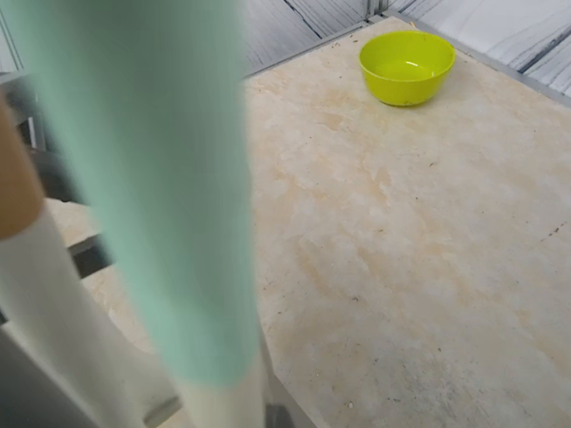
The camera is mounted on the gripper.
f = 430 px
check: width of the green bowl at pixel column 404, row 58 < 6.3 centimetres? no
